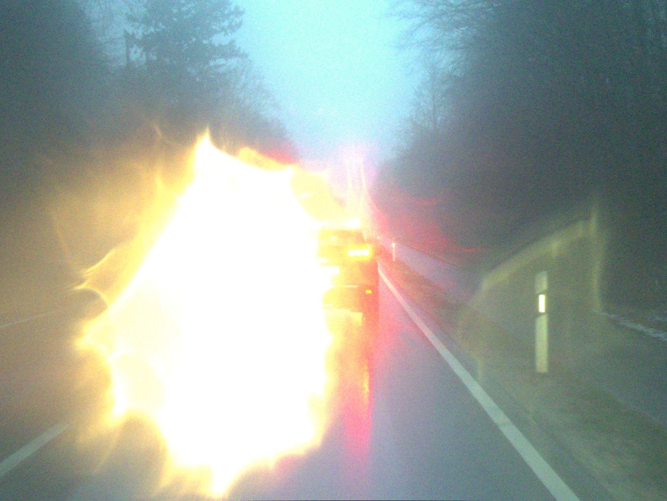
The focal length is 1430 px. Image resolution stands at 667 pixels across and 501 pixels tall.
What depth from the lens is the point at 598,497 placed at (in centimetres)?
784

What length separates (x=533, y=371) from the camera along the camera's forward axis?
1512cm

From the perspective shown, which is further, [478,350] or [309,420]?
[309,420]

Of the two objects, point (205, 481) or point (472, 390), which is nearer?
point (205, 481)

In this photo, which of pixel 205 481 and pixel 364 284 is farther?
pixel 364 284

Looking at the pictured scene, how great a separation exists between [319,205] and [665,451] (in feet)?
38.4

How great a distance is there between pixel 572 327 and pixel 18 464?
7.41 meters

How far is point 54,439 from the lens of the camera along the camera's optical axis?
402 inches

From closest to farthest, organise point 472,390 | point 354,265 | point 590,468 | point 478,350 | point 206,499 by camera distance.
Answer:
point 206,499 → point 590,468 → point 472,390 → point 478,350 → point 354,265

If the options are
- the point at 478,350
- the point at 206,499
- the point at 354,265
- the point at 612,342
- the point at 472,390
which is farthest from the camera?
the point at 354,265

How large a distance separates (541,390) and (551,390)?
0.25 m

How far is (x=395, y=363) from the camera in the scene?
20817 millimetres

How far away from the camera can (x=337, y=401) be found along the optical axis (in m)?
20.9

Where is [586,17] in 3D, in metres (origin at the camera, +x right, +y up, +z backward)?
(6.96, 6.35, -39.12)

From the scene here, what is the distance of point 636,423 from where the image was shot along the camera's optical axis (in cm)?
1106

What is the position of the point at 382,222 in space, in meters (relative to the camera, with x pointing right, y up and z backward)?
(0.72, 0.41, -21.02)

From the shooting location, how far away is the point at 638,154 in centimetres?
5309

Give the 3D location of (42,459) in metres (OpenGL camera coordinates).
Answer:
(-1.93, -1.37, -9.51)

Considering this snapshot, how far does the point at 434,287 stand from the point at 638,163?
112ft

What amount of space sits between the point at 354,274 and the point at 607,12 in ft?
67.7

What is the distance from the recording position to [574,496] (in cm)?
812

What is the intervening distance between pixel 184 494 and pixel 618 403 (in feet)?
18.3

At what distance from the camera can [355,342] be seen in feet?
68.7
